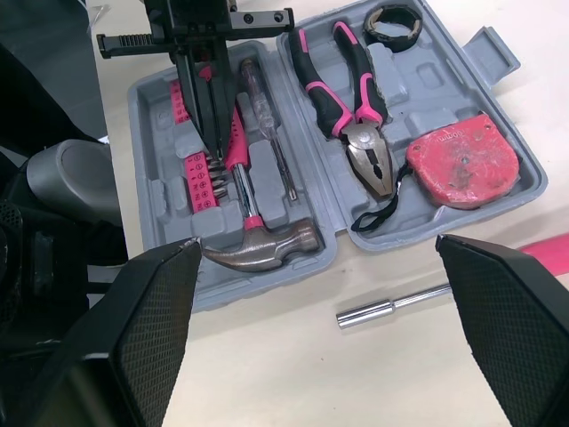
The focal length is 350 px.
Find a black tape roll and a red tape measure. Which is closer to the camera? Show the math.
Black tape roll: at (396, 18), depth ≈ 27.4 cm
Red tape measure: at (462, 164), depth ≈ 20.8 cm
Comparison: 20.8 < 27.4
Closer to the camera: red tape measure
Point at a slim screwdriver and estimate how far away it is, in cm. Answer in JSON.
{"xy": [268, 124], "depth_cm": 25.3}
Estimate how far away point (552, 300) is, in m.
0.063
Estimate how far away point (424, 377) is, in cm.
20.2
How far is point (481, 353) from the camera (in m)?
0.081
